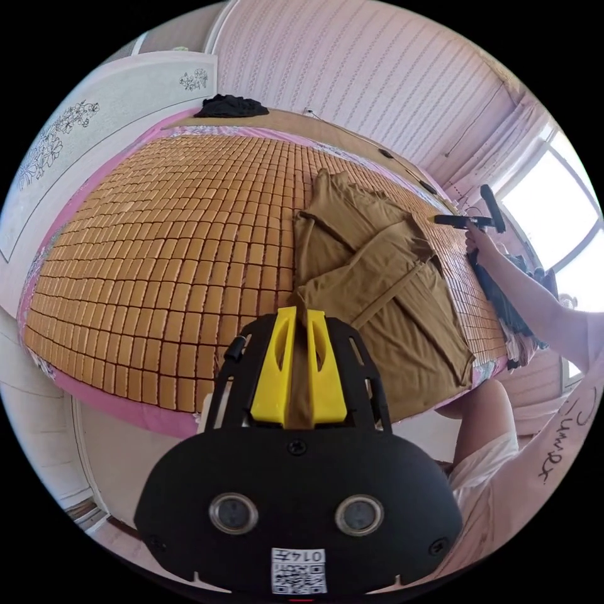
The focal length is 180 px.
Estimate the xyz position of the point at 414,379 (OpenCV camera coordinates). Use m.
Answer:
(0.185, 0.122, 0.254)

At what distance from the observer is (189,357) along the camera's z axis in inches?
6.98

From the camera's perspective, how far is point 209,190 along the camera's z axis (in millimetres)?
286

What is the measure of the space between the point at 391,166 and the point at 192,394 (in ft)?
4.36

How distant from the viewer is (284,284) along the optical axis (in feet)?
0.82

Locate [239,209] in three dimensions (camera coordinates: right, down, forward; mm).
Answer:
(-122, -179, 285)

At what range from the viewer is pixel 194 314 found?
0.20 metres

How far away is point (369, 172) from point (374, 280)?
607 mm

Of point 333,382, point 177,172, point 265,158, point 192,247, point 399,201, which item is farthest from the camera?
point 399,201

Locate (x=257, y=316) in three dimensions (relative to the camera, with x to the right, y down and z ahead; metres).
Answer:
(-0.062, 0.011, 0.221)

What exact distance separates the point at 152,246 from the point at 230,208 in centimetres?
15.3

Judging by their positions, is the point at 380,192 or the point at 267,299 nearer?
the point at 267,299

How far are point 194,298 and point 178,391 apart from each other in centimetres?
11.6

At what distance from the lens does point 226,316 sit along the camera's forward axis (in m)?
0.21

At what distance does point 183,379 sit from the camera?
16.6 cm

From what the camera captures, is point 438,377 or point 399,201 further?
point 399,201

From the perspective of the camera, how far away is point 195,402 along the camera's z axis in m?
0.16

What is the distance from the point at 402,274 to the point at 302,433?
37.8 centimetres

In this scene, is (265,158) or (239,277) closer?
(239,277)

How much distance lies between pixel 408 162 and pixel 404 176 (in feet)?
2.42

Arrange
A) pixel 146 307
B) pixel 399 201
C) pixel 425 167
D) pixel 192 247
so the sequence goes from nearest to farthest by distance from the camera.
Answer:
pixel 146 307 < pixel 192 247 < pixel 399 201 < pixel 425 167

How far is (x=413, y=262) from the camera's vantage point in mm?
382

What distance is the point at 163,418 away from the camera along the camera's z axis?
143 mm
